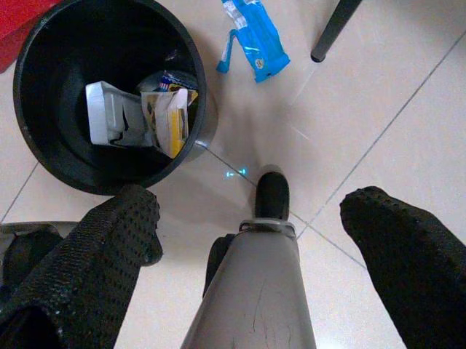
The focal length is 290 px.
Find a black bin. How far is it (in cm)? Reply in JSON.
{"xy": [86, 41], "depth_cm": 42.9}
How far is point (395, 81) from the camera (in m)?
0.555
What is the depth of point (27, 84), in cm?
39.0
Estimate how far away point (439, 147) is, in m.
0.557
